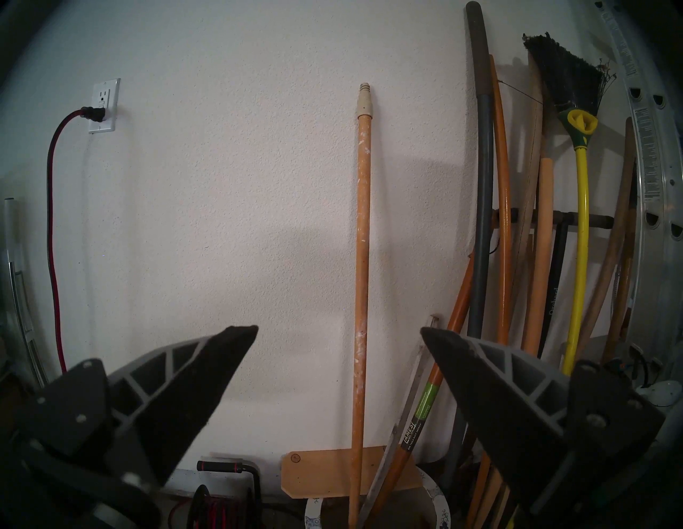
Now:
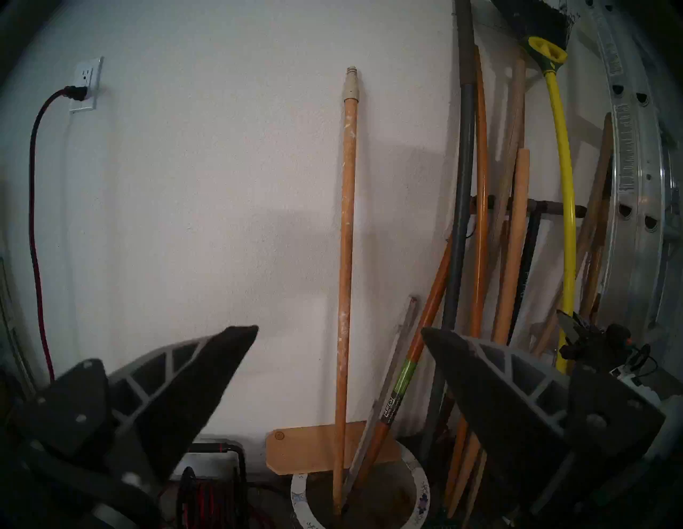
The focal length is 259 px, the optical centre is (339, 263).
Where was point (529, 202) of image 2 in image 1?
[555, 214]
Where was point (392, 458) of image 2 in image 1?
[412, 485]
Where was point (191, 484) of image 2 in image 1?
[204, 502]
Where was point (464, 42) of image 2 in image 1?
[477, 53]
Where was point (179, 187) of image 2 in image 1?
[197, 207]
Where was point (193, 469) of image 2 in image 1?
[207, 487]
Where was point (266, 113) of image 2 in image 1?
[281, 133]
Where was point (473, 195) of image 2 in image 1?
[495, 208]
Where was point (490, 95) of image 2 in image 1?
[508, 105]
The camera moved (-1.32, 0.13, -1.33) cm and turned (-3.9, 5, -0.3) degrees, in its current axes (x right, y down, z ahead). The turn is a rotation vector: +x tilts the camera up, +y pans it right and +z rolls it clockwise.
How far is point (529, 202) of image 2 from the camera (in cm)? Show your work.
In image 1: (555, 214)
Lens distortion: too large to triangulate
Depth ≈ 59.8 cm
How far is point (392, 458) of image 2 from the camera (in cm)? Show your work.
In image 1: (412, 485)
Lens distortion: too large to triangulate
Depth ≈ 67.2 cm
